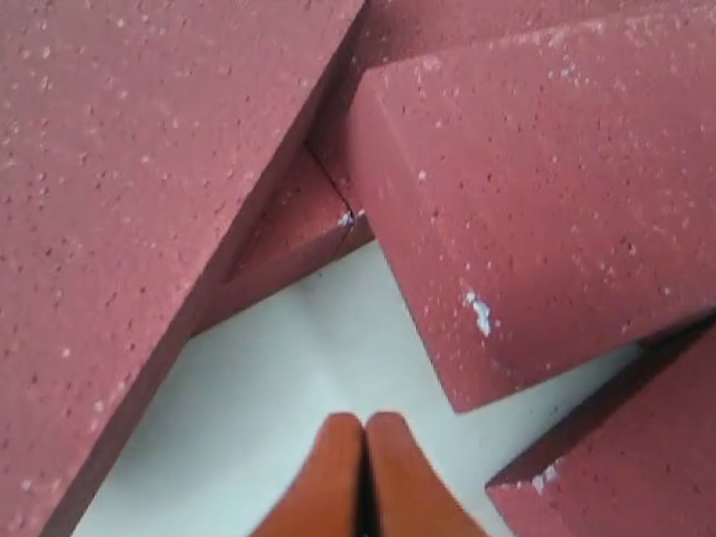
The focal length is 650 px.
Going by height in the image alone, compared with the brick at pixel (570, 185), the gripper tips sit lower.
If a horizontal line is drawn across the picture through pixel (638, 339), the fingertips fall below it.
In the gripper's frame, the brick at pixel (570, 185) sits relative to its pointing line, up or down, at 2.8 cm up.
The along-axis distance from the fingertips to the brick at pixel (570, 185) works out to 11.4 cm.
